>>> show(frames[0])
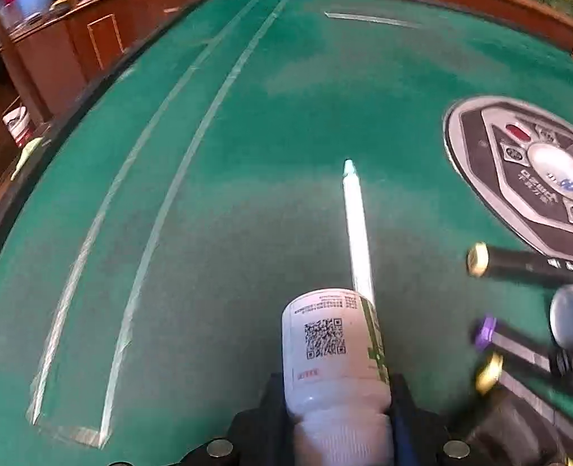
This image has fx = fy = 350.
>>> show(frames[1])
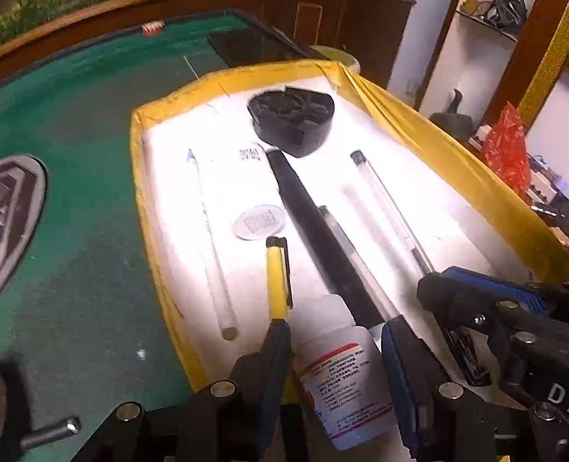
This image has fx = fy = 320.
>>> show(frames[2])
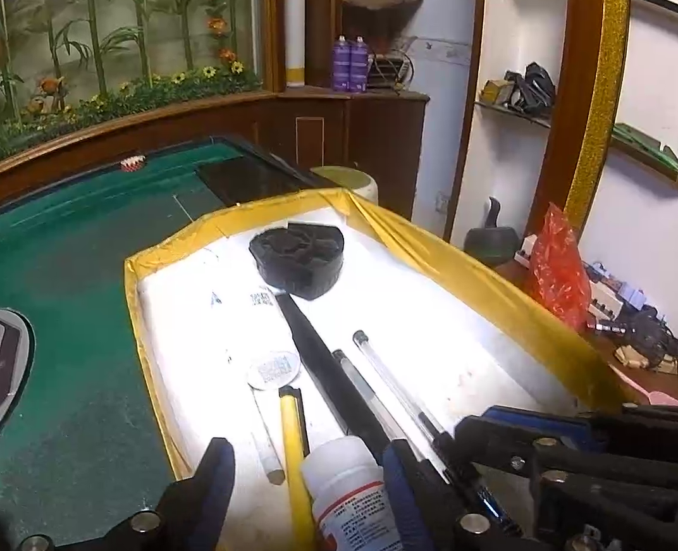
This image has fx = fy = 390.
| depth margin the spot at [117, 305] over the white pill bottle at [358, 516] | 14.9 cm. |
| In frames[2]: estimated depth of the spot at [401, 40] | 146.9 cm. |
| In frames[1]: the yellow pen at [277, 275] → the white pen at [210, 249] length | 4.2 cm. |
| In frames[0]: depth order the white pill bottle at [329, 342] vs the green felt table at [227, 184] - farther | The green felt table. |
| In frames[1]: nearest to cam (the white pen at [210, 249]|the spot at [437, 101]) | The white pen at [210, 249]. |
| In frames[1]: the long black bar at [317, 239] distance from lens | 17.9 cm. |
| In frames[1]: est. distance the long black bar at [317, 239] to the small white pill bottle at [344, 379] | 8.9 cm. |
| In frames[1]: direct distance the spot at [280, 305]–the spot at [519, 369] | 11.2 cm. |
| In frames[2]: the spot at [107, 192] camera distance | 45.5 cm. |
